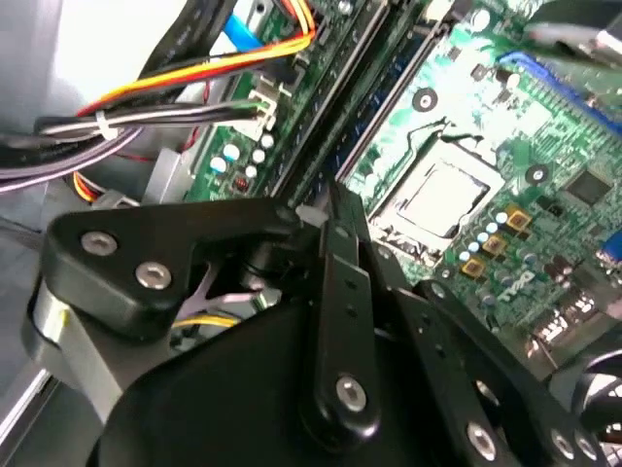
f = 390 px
how much farther point (x=526, y=226) is than point (x=83, y=122) - 88 mm
point (x=566, y=255) or point (x=255, y=211) nearer camera - point (x=255, y=211)
depth to point (x=106, y=380) - 65 mm
point (x=562, y=124) distance from viewpoint - 186 mm
point (x=228, y=363) depth - 67 mm
